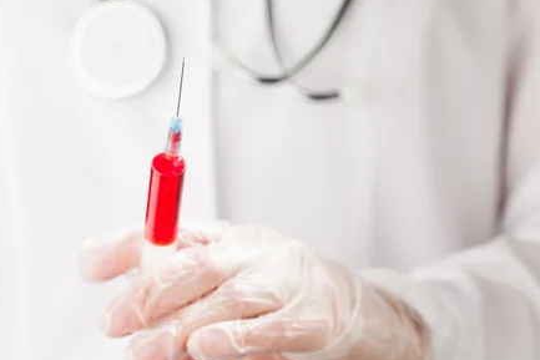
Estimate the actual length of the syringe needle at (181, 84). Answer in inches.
1.2 in
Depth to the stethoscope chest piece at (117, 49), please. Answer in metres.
0.611 m
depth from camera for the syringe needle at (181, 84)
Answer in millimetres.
605 mm
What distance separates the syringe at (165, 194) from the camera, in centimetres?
48.4 cm
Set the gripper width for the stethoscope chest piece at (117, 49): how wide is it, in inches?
2.0 in
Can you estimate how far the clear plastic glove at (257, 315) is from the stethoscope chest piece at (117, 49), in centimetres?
16.0 cm
